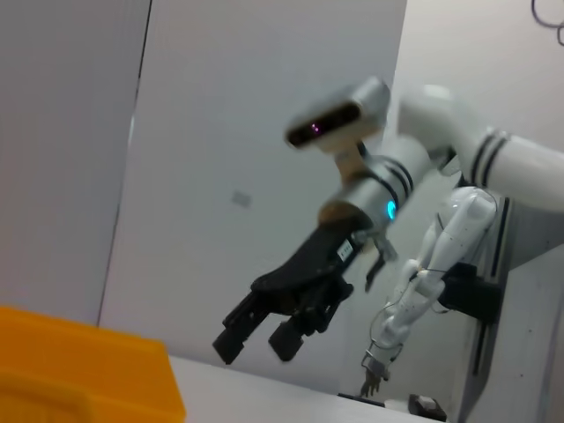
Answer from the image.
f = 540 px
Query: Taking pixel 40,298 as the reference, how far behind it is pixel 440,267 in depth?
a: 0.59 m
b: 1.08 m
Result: b
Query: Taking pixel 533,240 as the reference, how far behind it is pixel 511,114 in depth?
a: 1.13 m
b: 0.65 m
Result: b
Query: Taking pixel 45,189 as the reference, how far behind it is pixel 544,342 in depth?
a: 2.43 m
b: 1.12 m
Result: b
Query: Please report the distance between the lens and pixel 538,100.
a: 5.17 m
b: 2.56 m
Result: b
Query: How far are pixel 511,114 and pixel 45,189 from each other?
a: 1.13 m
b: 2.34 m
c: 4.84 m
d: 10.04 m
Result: b
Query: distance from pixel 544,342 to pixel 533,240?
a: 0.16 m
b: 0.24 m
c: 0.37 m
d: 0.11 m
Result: c
